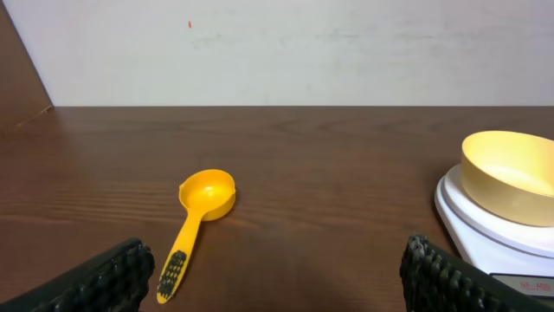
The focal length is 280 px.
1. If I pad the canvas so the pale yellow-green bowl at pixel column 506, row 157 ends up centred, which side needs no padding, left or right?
left
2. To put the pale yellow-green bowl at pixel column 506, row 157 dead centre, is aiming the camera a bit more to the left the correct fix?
no
